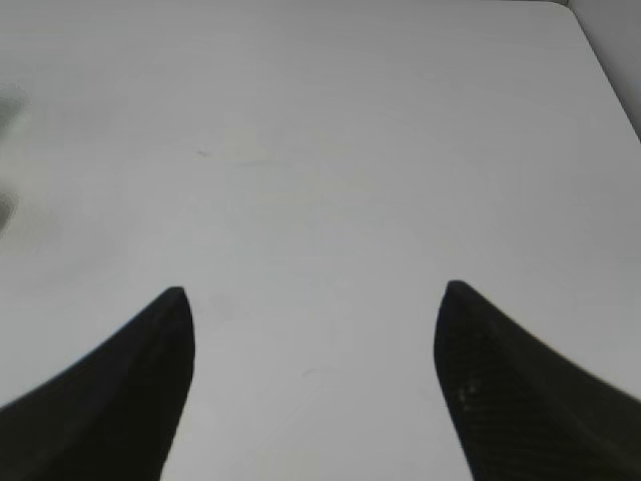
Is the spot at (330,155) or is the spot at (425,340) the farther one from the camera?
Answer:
The spot at (330,155)
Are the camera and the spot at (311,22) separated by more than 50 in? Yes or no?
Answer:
No
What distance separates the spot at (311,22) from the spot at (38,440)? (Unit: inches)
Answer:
Approximately 22.5 in
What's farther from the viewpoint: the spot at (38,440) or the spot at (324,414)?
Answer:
The spot at (324,414)
